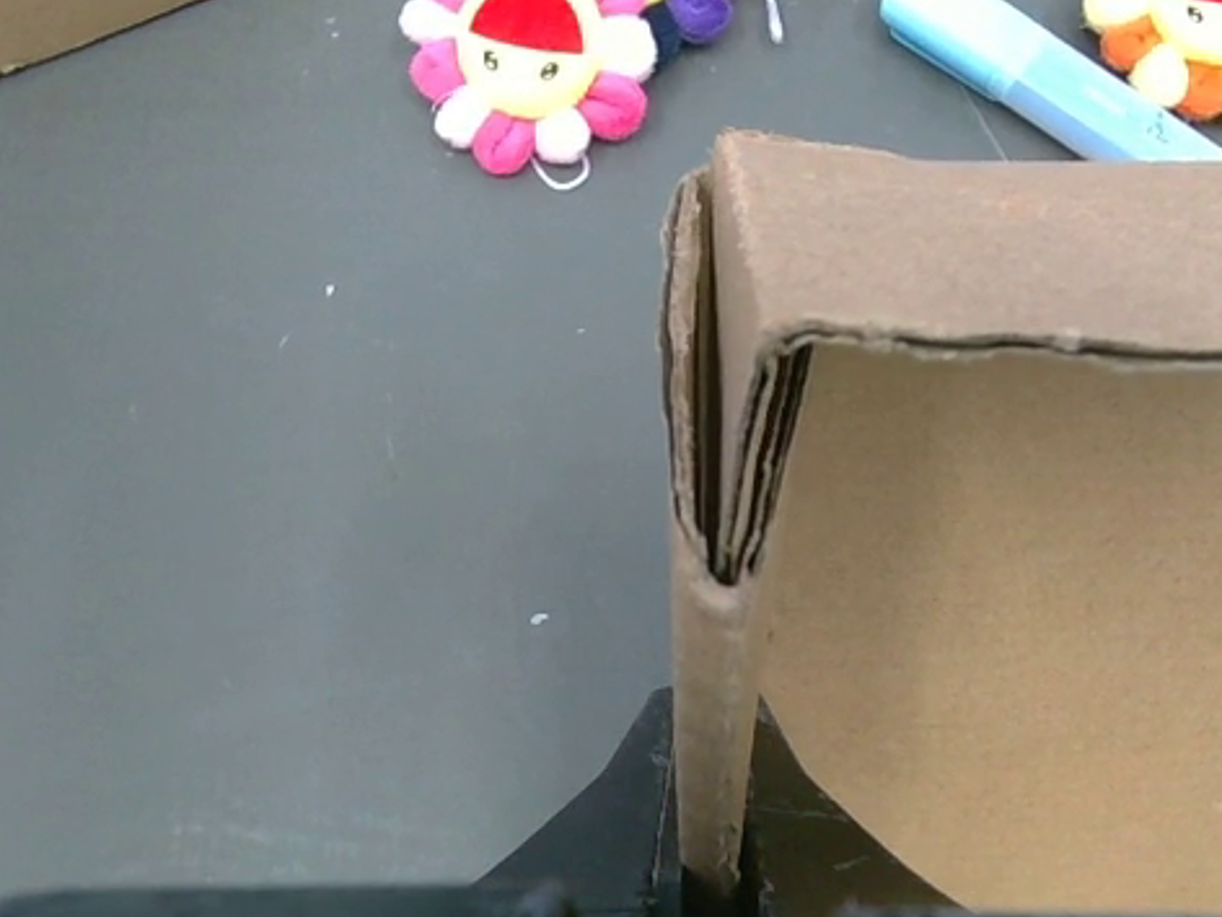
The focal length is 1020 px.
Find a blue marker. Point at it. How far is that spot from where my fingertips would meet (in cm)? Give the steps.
Where the fingertips would meet: pixel (711, 715), depth ≈ 14.9 cm
Blue marker: pixel (941, 14), depth ≈ 28.1 cm
Forward = object depth - fingertip depth = 28.1 - 14.9 = 13.2 cm
Right of the fingertips ≈ 6.5 cm
Down from the fingertips ≈ -17.9 cm
Total distance = √(forward² + right² + down²) = √(13.2² + 6.5² + (-17.9)²) = 23.2 cm
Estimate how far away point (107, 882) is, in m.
0.223
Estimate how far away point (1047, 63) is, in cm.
27.8
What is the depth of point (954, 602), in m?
0.160
